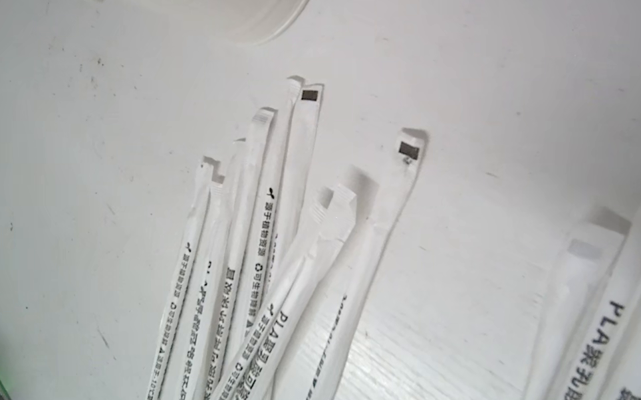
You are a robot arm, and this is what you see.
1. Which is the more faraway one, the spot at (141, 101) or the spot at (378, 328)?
The spot at (141, 101)
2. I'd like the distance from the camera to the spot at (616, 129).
~15.1 cm
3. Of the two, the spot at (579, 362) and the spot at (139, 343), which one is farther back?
The spot at (139, 343)
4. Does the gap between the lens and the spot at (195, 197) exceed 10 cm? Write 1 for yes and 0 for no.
1
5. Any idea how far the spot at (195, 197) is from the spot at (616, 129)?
~21.3 cm
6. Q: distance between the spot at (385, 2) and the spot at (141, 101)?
~18.9 cm
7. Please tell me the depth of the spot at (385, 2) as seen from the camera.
~19.9 cm
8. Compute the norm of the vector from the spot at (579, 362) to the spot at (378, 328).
~7.7 cm
